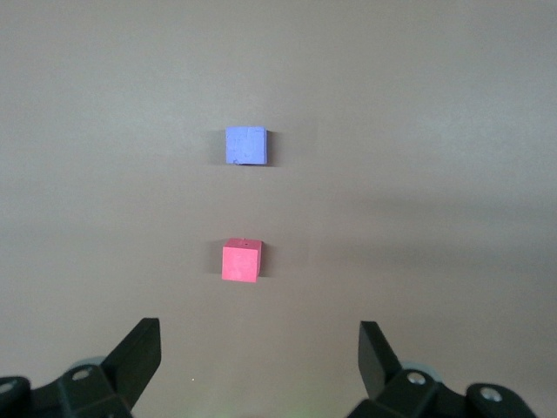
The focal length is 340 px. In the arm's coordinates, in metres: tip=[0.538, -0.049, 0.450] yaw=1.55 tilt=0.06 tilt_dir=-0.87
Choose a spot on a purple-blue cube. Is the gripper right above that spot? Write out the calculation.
Purple-blue cube: pixel (246, 141)
Going straight down, the gripper lands at: (286, 215)
Gap right in the picture ≈ -0.060 m
Gap up in the picture ≈ 0.129 m
Picture right, in the arm's axes = (cos(yaw), sin(yaw)) = (cos(1.55), sin(1.55)) = (0.021, 1.000)
Picture up, in the arm's axes = (-sin(yaw), cos(yaw)) = (-1.000, 0.021)
Move = gap right * picture right + gap up * picture up = -0.060 * (0.021, 1.000) + 0.129 * (-1.000, 0.021) = (-0.130, -0.057) m
Target = tip + move = (0.538, -0.049) + (-0.130, -0.057) = (0.408, -0.106) m
Distance to move = sqrt((-0.130)^2 + (-0.057)^2) = 0.142 m
Lined up (within 0.02 m)? 0.142 >= 0.02, so no
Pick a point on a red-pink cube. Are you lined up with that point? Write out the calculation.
Red-pink cube: pixel (240, 252)
Going straight down, the gripper lands at: (286, 215)
Gap right in the picture ≈ -0.078 m
Gap up in the picture ≈ -0.055 m
Picture right, in the arm's axes = (cos(yaw), sin(yaw)) = (cos(1.55), sin(1.55)) = (0.021, 1.000)
Picture up, in the arm's axes = (-sin(yaw), cos(yaw)) = (-1.000, 0.021)
Move = gap right * picture right + gap up * picture up = -0.078 * (0.021, 1.000) + (-0.055) * (-1.000, 0.021) = (0.053, -0.079) m
Target = tip + move = (0.538, -0.049) + (0.053, -0.079) = (0.591, -0.128) m
Distance to move = sqrt(0.053^2 + (-0.079)^2) = 0.095 m
Lined up (within 0.02 m)? 0.095 >= 0.02, so no
